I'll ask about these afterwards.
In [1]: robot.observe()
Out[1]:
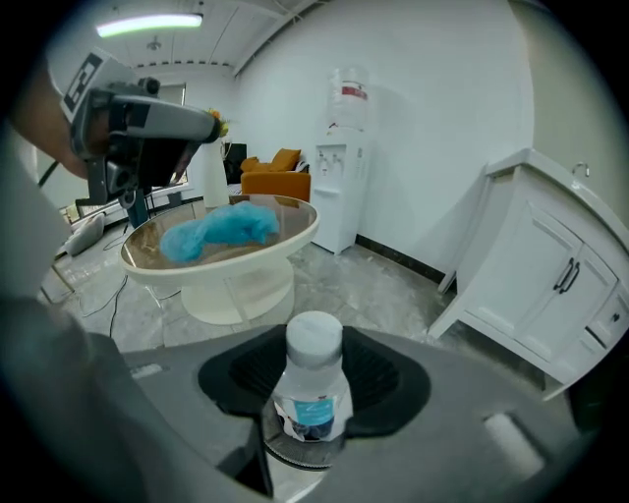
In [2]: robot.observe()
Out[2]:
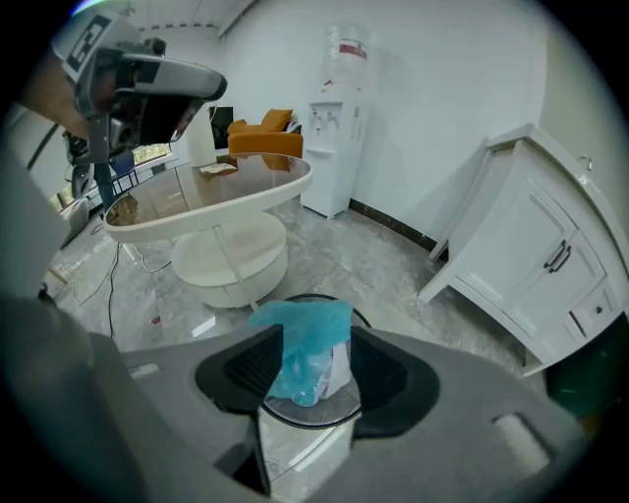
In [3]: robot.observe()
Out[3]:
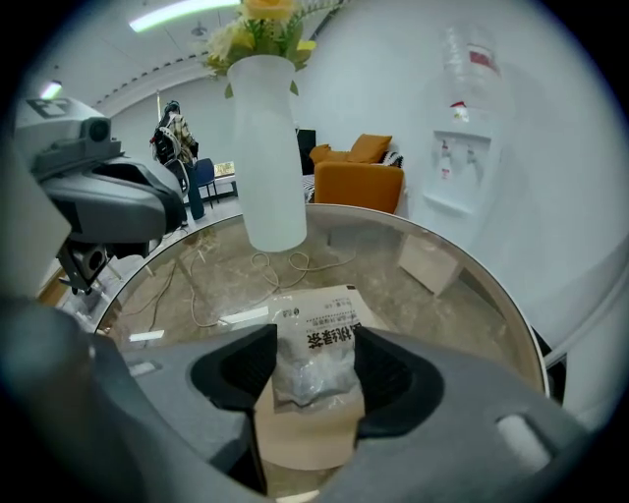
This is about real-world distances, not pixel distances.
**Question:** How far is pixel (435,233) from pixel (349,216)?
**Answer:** 0.195 m

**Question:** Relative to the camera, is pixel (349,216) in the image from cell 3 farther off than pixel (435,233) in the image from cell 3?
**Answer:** yes

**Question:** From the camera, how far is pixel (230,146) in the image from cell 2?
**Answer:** 0.885 m

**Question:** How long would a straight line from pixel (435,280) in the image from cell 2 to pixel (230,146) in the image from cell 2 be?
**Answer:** 1.534 m

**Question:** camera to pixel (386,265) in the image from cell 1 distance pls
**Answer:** 1.047 m

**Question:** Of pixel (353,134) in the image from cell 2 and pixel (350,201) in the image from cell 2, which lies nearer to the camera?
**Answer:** pixel (353,134) in the image from cell 2

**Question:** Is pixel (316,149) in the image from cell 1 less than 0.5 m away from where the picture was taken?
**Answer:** no

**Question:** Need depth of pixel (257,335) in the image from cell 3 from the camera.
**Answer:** 0.073 m

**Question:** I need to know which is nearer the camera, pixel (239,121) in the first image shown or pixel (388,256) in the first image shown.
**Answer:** pixel (388,256) in the first image shown

